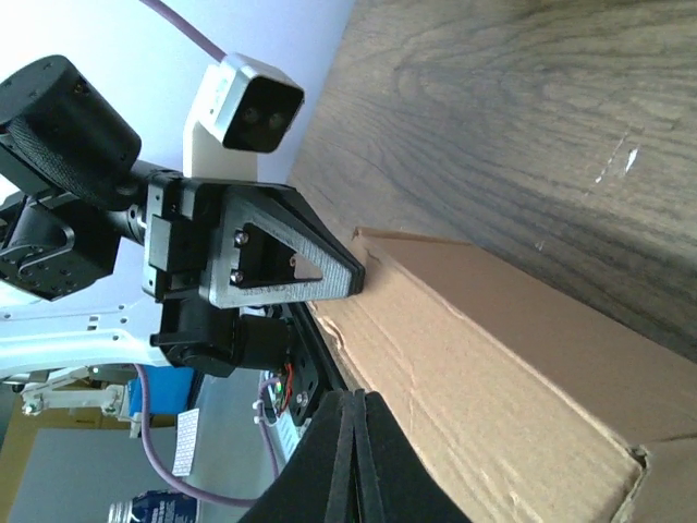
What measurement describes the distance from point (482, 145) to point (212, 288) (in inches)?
8.45

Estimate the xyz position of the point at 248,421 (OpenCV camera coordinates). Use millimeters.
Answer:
(-139, 227, 601)

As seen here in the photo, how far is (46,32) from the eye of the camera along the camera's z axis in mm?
543

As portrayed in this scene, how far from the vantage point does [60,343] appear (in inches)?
16.13

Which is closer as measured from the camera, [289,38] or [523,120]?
[523,120]

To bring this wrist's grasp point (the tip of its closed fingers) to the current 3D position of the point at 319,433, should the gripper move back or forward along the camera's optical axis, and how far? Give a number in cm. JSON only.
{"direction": "back", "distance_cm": 2.5}

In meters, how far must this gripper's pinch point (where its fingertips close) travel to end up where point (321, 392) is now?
0.35

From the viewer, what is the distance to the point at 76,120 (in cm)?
22.4

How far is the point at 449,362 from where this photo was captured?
0.16 metres

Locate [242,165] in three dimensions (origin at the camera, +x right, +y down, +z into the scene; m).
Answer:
(-0.060, -0.056, 0.245)

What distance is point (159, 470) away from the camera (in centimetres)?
36.3

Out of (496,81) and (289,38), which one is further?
(289,38)

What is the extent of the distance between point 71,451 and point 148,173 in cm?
397.0

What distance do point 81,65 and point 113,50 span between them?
0.158 feet

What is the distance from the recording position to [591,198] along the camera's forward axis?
0.749 ft

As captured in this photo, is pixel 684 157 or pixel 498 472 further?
pixel 684 157

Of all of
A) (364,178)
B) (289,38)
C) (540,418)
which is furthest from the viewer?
(289,38)

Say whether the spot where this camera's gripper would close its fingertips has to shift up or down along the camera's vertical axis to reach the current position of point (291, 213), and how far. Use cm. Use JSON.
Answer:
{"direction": "up", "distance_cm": 6.1}

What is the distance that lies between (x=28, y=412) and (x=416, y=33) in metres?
1.42

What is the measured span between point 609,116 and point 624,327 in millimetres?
116

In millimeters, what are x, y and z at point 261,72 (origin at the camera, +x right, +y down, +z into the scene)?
(-41, -92, 205)

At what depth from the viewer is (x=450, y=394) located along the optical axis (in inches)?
5.96

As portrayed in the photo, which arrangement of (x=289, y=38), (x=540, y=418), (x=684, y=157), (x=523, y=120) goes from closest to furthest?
(x=540, y=418) → (x=684, y=157) → (x=523, y=120) → (x=289, y=38)

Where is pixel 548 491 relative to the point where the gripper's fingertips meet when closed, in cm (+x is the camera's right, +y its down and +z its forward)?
(5.3, 2.8, 1.9)

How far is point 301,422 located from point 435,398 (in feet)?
1.07

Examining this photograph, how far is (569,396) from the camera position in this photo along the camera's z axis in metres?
0.12

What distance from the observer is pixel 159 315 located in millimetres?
430
